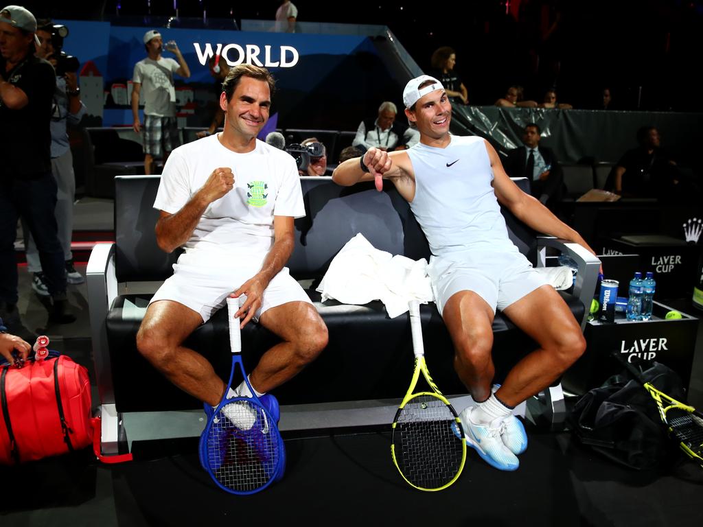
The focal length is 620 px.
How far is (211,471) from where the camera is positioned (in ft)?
7.79

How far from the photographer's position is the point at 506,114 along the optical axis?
7.00 metres

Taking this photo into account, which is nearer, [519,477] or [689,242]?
[519,477]

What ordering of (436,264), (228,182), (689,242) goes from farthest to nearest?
(689,242) > (436,264) > (228,182)

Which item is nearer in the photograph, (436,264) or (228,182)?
(228,182)

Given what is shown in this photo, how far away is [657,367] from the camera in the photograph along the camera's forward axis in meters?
2.89

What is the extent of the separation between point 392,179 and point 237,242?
88 cm

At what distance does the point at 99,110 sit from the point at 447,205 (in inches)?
245

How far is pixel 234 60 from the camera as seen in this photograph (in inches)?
308

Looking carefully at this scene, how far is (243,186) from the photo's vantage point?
2.74 m

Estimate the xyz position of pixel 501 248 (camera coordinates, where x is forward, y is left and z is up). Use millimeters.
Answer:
(2953, -717, 71)

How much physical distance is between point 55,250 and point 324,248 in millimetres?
1820

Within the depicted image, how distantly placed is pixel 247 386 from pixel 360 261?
2.86 ft

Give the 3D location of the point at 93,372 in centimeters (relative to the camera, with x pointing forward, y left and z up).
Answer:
(340, 142, -60)

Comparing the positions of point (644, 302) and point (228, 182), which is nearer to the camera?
point (228, 182)

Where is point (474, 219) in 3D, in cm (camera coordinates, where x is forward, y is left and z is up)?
(301, -60, 21)

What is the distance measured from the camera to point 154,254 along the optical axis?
9.82 feet

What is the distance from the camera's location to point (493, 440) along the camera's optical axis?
8.47 feet

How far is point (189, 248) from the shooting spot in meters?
2.75

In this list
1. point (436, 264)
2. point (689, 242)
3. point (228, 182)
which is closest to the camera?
point (228, 182)

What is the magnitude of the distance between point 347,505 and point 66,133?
3.46m

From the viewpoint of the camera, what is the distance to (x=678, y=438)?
2.62 m

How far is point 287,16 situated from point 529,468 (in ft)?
23.8
